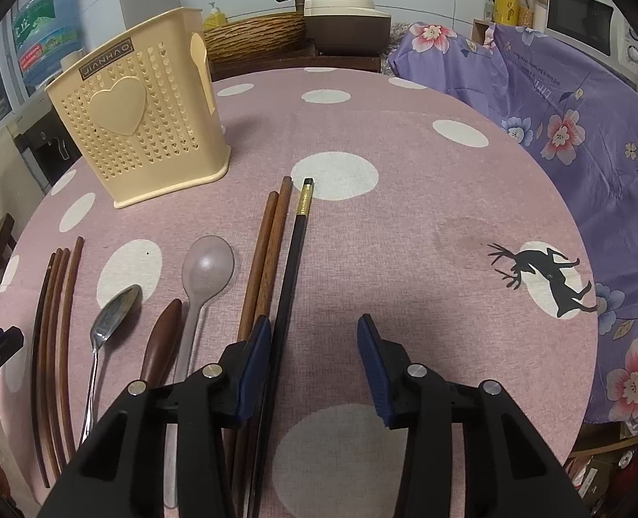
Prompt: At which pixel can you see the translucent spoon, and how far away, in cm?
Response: (208, 270), 14.3cm

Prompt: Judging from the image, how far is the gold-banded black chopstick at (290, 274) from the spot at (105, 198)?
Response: About 26.2cm.

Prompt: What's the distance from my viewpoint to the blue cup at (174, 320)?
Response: Not in this picture.

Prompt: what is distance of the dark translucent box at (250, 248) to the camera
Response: Not in view.

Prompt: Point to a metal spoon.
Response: (110, 316)

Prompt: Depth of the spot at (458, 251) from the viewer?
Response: About 15.6cm.

